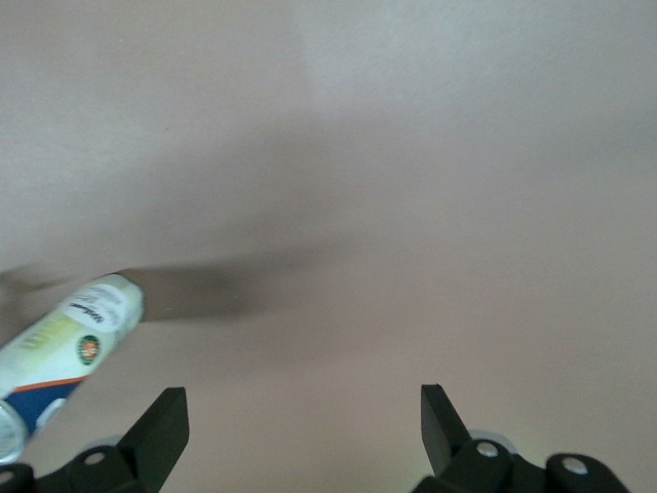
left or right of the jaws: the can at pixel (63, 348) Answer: left
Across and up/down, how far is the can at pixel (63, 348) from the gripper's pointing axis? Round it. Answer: left by 9 inches, down by 2 inches
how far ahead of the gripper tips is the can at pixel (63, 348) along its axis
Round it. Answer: 7 inches
